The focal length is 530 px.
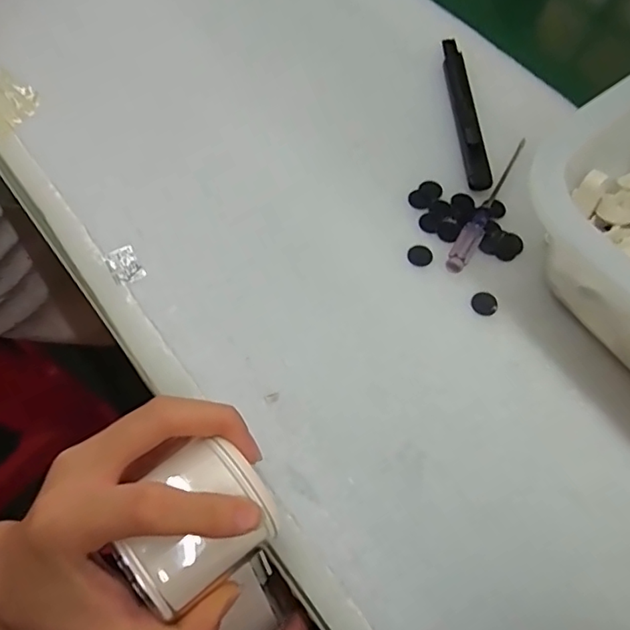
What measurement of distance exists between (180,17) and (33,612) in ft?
1.518

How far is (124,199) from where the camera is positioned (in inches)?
17.00

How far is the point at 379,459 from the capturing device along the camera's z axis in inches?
10.66

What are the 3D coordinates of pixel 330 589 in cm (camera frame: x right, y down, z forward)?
(0.7, 12.7, 24.6)

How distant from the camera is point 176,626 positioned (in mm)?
204

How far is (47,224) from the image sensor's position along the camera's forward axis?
32.1 centimetres

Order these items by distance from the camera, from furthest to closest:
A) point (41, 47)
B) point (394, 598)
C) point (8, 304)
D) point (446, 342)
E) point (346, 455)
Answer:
point (8, 304) > point (41, 47) > point (446, 342) > point (346, 455) > point (394, 598)

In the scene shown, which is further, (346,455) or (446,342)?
(446,342)

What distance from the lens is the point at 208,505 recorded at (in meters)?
0.191

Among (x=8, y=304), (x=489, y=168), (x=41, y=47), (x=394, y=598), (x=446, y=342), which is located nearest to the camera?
(x=394, y=598)

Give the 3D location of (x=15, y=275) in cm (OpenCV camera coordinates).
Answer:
(-34.9, -4.5, 61.7)

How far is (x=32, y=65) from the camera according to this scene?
1.394 ft

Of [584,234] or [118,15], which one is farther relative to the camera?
[118,15]

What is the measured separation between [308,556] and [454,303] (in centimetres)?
16.0

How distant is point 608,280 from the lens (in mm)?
266

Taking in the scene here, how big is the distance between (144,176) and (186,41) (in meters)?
0.132

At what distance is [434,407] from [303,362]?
7.5 cm

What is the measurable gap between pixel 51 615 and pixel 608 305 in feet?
0.942

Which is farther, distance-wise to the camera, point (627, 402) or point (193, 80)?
point (193, 80)

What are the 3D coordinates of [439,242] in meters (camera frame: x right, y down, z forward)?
(0.077, -0.045, 0.328)

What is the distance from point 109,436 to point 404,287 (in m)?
0.181

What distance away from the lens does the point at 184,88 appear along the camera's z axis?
0.461 meters

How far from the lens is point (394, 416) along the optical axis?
0.923ft
